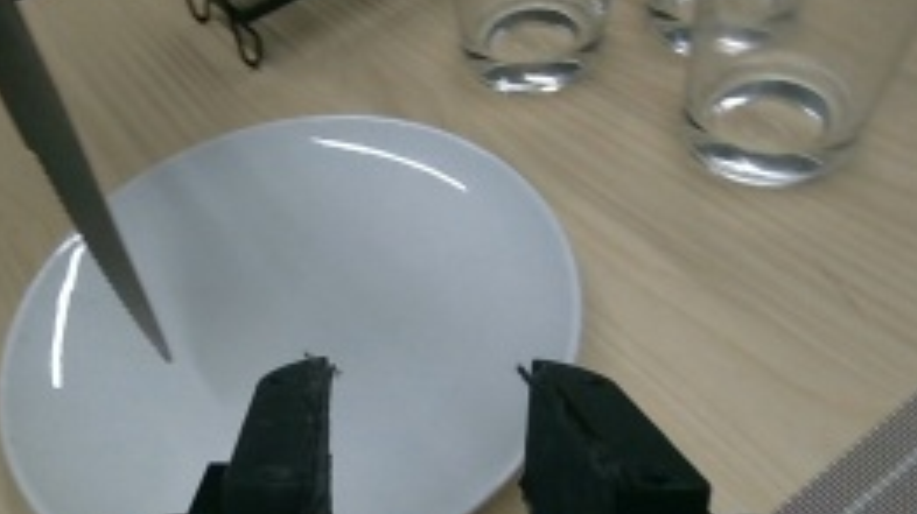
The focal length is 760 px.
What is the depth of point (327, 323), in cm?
27.9
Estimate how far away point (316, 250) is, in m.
0.299
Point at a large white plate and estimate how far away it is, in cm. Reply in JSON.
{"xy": [341, 239], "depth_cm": 30.0}
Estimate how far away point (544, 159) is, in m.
0.315
